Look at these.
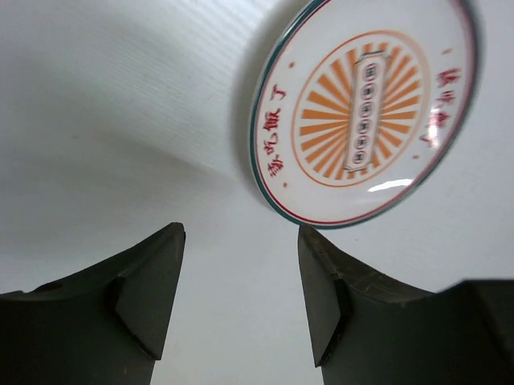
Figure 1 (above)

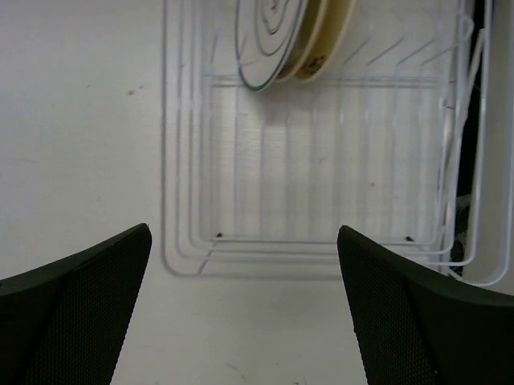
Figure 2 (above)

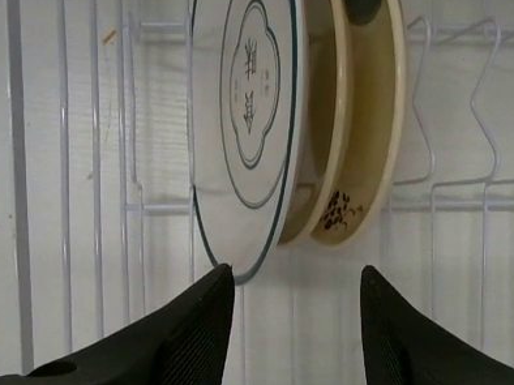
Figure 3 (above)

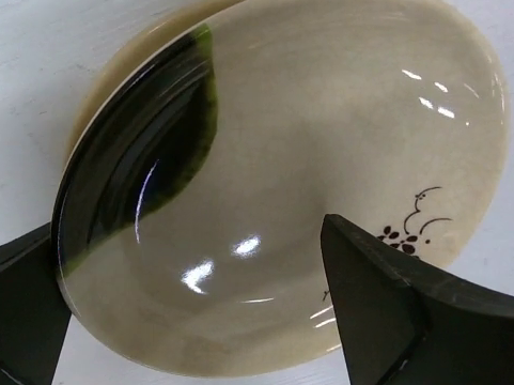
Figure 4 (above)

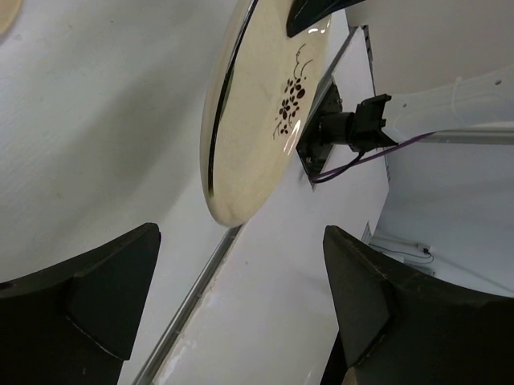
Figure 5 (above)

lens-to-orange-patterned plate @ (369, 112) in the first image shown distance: 22 cm
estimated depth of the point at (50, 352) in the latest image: 7 cm
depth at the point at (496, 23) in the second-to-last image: 15 cm
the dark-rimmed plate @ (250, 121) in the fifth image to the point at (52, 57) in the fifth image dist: 18 cm
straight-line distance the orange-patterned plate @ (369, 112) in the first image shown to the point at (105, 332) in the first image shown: 21 cm
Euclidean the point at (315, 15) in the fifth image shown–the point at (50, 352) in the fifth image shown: 20 cm
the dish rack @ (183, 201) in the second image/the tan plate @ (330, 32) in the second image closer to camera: the tan plate
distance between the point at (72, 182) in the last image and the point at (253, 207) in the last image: 17 cm
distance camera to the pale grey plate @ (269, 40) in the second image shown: 31 cm
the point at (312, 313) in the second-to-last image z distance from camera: 18 cm
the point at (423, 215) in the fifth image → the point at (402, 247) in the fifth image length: 135 cm
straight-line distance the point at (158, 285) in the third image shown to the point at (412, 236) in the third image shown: 17 cm
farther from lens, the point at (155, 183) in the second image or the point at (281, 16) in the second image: the point at (155, 183) in the second image
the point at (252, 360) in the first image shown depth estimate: 36 cm
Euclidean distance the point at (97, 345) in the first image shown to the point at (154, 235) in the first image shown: 6 cm
